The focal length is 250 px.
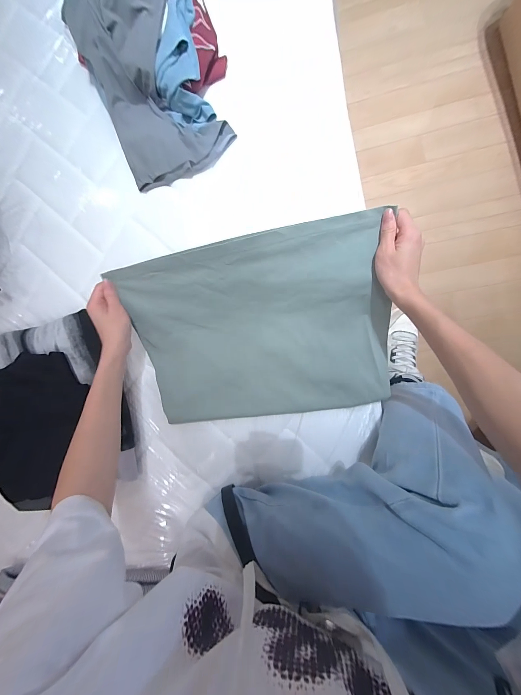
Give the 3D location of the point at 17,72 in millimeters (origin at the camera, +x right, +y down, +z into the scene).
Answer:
(-528, -598, 539)

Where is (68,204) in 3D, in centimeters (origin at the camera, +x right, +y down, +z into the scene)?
(-41.3, -30.7, 53.5)

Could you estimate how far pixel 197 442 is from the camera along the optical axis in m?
0.512

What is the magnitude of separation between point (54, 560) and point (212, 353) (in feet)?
1.027

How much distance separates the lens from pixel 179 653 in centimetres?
22.6

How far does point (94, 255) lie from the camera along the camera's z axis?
1.731ft

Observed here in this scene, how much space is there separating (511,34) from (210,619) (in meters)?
1.548

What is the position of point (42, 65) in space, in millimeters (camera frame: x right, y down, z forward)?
(-470, -607, 534)

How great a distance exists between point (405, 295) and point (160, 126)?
54.6 cm

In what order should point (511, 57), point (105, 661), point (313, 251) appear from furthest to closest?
point (511, 57), point (313, 251), point (105, 661)

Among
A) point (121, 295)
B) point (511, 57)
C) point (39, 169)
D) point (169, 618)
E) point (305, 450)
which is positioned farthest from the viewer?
point (511, 57)

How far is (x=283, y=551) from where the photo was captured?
33.8 cm

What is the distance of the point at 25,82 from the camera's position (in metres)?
0.537

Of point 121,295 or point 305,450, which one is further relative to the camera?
point 305,450

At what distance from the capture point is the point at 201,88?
0.478 metres

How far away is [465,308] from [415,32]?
932 millimetres

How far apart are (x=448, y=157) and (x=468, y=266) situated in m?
0.377

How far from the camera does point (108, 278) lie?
42.3cm

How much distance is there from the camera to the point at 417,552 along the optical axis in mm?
242

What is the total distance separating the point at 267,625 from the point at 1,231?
2.824 ft

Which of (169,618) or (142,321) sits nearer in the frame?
(169,618)

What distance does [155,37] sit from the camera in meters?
0.432

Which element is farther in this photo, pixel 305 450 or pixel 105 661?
pixel 305 450
